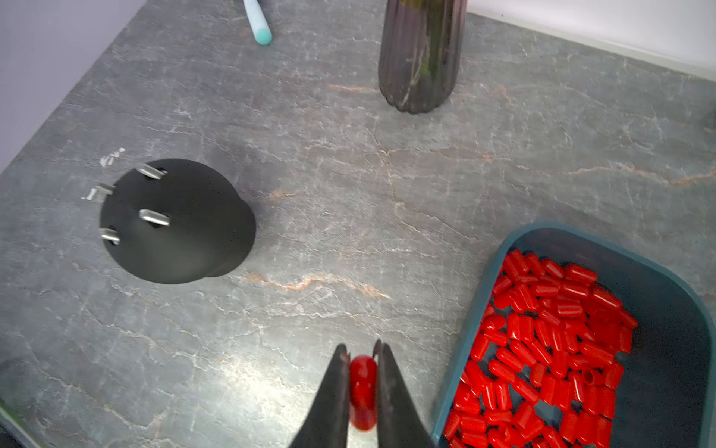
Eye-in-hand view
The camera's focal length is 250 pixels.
Q1. Depth estimate for pixel (634, 424), please.
(1) 10.3 cm (2) 21.1 cm
A1. 2

Q2. Please report the distance between the lens and pixel (243, 325).
(1) 28.6 cm (2) 57.4 cm (3) 14.3 cm
A2. 1

Q3. distance camera pixel (137, 362)
(1) 28.6 cm (2) 54.6 cm (3) 15.0 cm
A3. 1

Q4. Not the pixel distance, the real one: how far is pixel (457, 127) from pixel (243, 325)?
(1) 23.5 cm (2) 16.0 cm (3) 34.5 cm
A4. 3

Q5. Depth estimate for pixel (424, 142), please.
(1) 115.8 cm (2) 32.5 cm (3) 17.2 cm (4) 61.4 cm
A5. 2

Q6. Give me the depth of pixel (416, 109).
(1) 32.4 cm (2) 55.1 cm
A6. 1

Q7. Tell me the distance from the viewpoint to pixel (212, 364).
(1) 5.9 cm (2) 27.8 cm (3) 16.6 cm (4) 9.9 cm
A7. 2

Q8. How long would a straight line from pixel (416, 109) to pixel (634, 424) be?
(1) 35.1 cm (2) 49.5 cm
A8. 1

